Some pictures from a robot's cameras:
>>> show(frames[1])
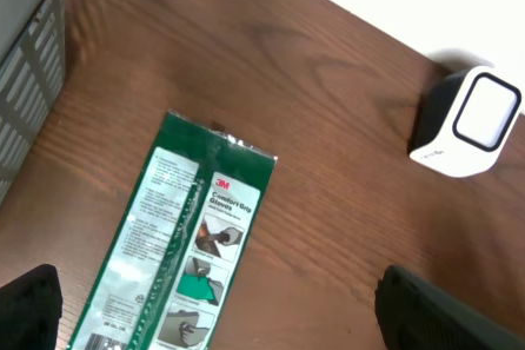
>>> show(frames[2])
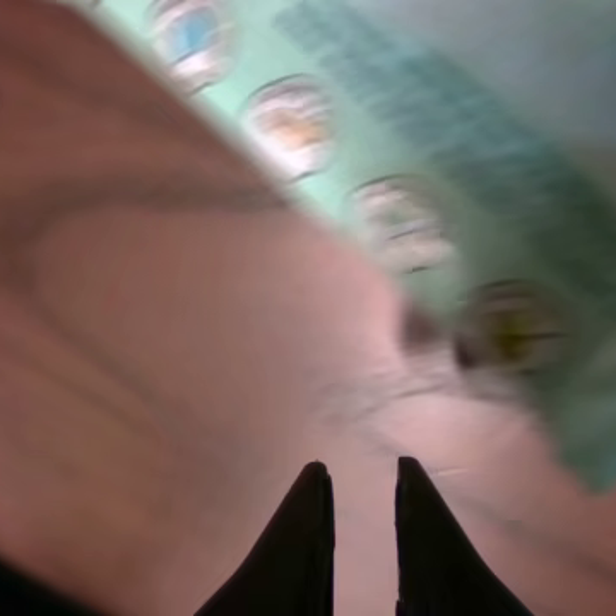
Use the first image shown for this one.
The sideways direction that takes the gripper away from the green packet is right.
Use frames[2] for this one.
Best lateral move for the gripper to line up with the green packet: right.
